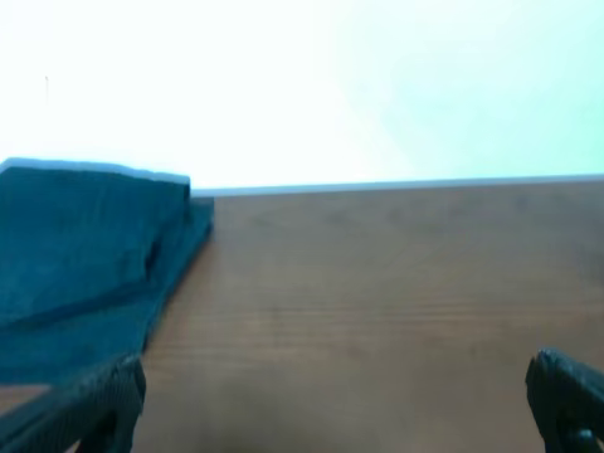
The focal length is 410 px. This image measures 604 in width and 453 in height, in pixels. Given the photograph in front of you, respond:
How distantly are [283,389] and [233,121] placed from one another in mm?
393

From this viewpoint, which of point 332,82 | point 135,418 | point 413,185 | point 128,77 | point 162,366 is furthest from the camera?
point 413,185

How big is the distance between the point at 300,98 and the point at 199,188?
0.684ft

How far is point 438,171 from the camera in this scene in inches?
27.91

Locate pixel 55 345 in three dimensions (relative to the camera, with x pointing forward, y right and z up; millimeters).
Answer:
(382, -219, -106)

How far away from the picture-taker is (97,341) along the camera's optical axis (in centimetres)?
38.3

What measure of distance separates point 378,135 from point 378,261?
23.2 centimetres

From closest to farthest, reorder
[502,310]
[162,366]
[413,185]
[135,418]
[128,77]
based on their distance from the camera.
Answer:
[135,418] < [162,366] < [502,310] < [128,77] < [413,185]

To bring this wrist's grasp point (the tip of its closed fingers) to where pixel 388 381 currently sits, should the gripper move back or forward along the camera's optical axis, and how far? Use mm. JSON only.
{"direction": "forward", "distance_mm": 280}

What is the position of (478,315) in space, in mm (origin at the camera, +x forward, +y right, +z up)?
(448, 201, -101)

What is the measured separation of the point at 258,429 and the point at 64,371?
0.582 feet

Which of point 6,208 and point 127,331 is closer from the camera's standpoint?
point 127,331

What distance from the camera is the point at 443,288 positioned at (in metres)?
0.486

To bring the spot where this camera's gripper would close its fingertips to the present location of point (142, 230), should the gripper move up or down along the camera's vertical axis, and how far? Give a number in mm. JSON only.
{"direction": "up", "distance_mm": 29}

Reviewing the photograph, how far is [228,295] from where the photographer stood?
466mm

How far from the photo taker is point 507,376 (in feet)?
1.249

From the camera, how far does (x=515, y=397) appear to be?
14.26 inches

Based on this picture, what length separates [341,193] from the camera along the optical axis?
2.207 feet

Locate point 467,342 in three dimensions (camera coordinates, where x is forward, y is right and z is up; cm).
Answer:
(41.5, 17.4, -12.2)

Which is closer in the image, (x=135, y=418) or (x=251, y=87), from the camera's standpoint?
(x=135, y=418)

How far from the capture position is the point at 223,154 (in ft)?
2.072

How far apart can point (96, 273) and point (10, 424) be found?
1.245ft

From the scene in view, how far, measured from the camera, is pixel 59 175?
1.685ft

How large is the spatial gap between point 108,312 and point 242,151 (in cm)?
31.9

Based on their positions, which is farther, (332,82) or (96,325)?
(332,82)

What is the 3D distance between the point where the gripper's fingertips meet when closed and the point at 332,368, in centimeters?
31.0

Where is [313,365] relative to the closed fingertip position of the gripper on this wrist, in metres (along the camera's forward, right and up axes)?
(0.294, 0.005, -0.099)
